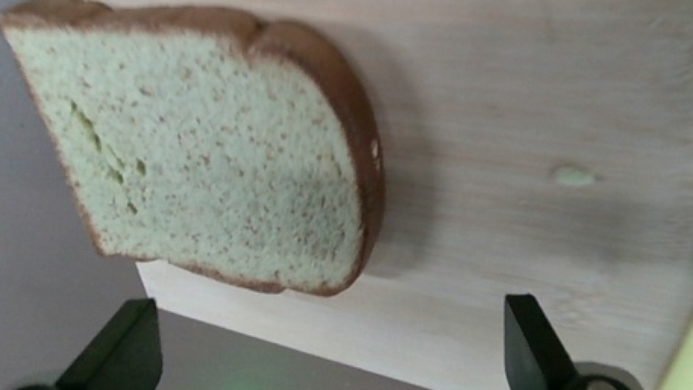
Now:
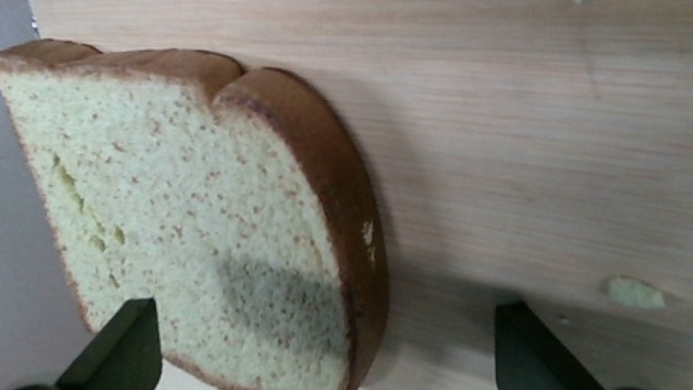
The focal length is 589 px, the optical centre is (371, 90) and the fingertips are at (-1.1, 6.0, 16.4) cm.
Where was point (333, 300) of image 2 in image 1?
[349, 201]
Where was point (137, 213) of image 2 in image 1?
[162, 147]
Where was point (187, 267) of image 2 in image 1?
[212, 189]
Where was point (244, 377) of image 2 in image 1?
[264, 272]
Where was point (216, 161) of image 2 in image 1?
[247, 99]
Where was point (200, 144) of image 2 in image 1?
[233, 86]
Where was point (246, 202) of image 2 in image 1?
[274, 131]
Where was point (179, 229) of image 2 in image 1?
[206, 158]
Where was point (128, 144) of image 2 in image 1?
[156, 89]
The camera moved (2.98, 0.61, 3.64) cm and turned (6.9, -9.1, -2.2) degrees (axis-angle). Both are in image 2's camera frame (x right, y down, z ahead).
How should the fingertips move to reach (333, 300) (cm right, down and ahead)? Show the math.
In image 1: (349, 201)
Lens distortion: small
With the camera's turn undone = (349, 201) rotated by (-6.9, 9.1, 2.2) degrees = (438, 278)
Disparity in x = 438 − 333 = 105 px
Pixels from centre = 438 − 371 = 67 px
Depth = (focal length × move right − pixels from centre × move ahead) / disparity = (589 × 2.98 − 67 × 3.64) / 105 = (1755.22 − 243.88) / 105 = 1511.34 / 105 = 14.4 cm
Right of the camera = (x − centre x) × depth / focal length = (333 − 371) × 14.4 / 589 = -0.9 cm
Down from the camera = (y − centre y) × depth / focal length = (300 − 90) × 14.4 / 589 = 5.1 cm
From the fingertips = (right, down, depth) − fingertips = (-0.9, 5.1, 14.4) − (-1.1, 6.0, 16.4) = (0.2, -0.9, -2.0) cm
Is that point where the fingertips would close? yes
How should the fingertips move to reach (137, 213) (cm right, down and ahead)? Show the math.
In image 1: (162, 147)
Lens distortion: small
With the camera's turn undone = (162, 147) rotated by (-6.9, 9.1, 2.2) degrees = (257, 210)
Disparity in x = 257 − 137 = 120 px
Pixels from centre = 257 − 371 = -114 px
Depth = (focal length × move right − pixels from centre × move ahead) / disparity = (589 × 2.98 − (-114) × 3.64) / 120 = (1755.22 − (-414.96)) / 120 = 2170.18 / 120 = 18.1 cm
Right of the camera = (x − centre x) × depth / focal length = (137 − 371) × 18.1 / 589 = -7.2 cm
Down from the camera = (y − centre y) × depth / focal length = (213 − 90) × 18.1 / 589 = 3.8 cm
From the fingertips = (right, down, depth) − fingertips = (-7.2, 3.8, 18.1) − (-1.1, 6.0, 16.4) = (-6.1, -2.2, 1.7) cm
Is that point where the fingertips would close? no
